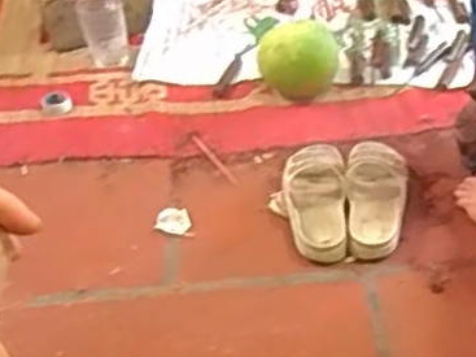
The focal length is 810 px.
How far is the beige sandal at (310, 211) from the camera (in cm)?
116.1
